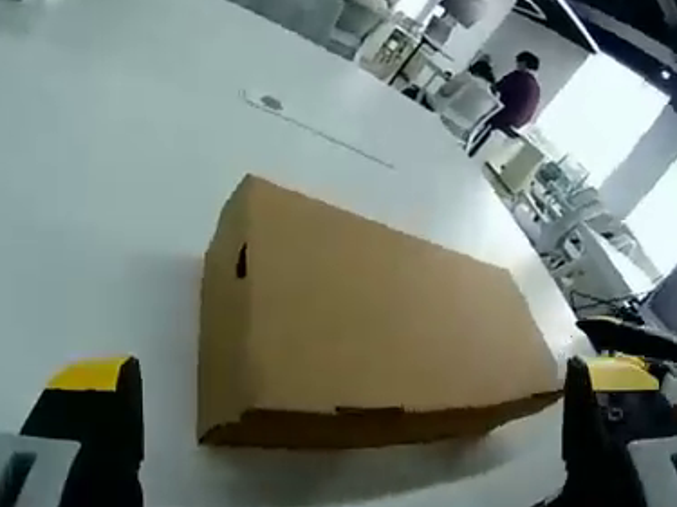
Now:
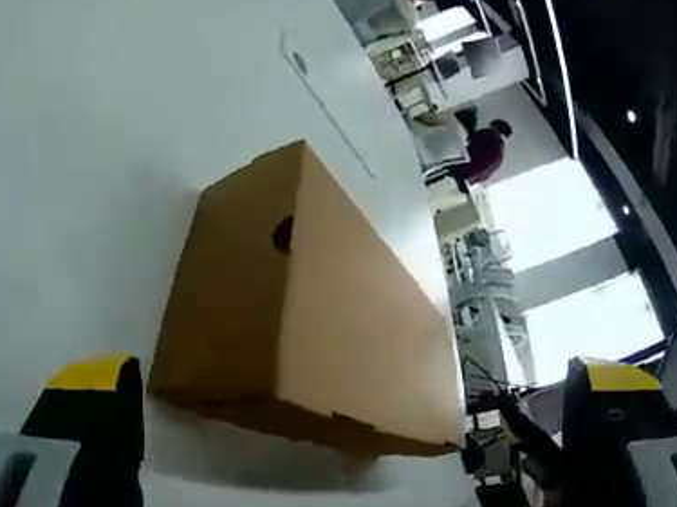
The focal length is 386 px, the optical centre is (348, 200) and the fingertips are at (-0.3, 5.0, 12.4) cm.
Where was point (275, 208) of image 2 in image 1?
[237, 242]
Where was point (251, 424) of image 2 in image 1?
[296, 444]
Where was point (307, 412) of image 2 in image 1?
[311, 414]
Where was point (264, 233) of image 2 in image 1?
[233, 268]
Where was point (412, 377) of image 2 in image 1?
[462, 343]
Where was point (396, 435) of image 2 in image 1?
[441, 410]
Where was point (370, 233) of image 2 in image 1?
[365, 224]
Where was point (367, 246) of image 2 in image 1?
[362, 238]
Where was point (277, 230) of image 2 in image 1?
[238, 261]
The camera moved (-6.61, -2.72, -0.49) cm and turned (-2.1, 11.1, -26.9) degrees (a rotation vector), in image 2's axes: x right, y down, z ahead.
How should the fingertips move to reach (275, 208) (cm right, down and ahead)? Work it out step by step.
Same point in image 1: (237, 242)
Lens distortion: small
Corrected for the turn = (237, 242) rotated by (2.1, -11.1, 26.9) degrees = (149, 154)
Disparity in x = 149 - 275 = -126 px
Pixels from centre = 149 - 348 = -199 px
Depth = (focal length · move right - pixels from centre · move ahead) / disparity = (386 · (-6.61) - (-199) · (-0.49)) / (-126) = (-2551.46 - 97.51) / (-126) = -2648.97 / (-126) = 21.0 cm
Right of the camera = (x - centre x) · depth / focal length = (275 - 348) · 21.0 / 386 = -4.0 cm
Down from the camera = (y - centre y) · depth / focal length = (208 - 200) · 21.0 / 386 = 0.4 cm
From the fingertips = (right, down, depth) - fingertips = (-4.0, 0.4, 21.0) - (-0.3, 5.0, 12.4) = (-3.7, -4.6, 8.6) cm
Between the fingers? no
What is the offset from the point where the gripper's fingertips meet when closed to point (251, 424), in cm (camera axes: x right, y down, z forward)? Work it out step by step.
Same point in image 1: (296, 444)
Lens distortion: large, but it mostly cancels out here
Corrected for the turn = (296, 444) rotated by (2.1, -11.1, 26.9) degrees = (112, 372)
Disparity in x = 112 - 251 = -139 px
Pixels from centre = 112 - 348 = -236 px
Depth = (focal length · move right - pixels from centre · move ahead) / disparity = (386 · (-6.61) - (-236) · (-0.49)) / (-139) = (-2551.46 - 115.64) / (-139) = -2667.1 / (-139) = 19.2 cm
Right of the camera ≈ -5.6 cm
Down from the camera ≈ 13.1 cm
From the fingertips = (right, down, depth) - fingertips = (-5.6, 13.1, 19.2) - (-0.3, 5.0, 12.4) = (-5.3, 8.1, 6.8) cm
Between the fingers? no
